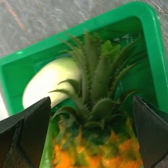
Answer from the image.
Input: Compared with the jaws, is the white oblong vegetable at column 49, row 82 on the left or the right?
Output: Left.
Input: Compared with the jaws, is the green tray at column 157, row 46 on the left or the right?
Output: Right.
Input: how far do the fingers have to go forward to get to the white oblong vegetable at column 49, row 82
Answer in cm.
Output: ~5.2 cm.
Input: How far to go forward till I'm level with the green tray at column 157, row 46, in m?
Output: ~0.021 m.
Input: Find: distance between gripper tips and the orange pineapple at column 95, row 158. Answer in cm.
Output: ~5.1 cm.
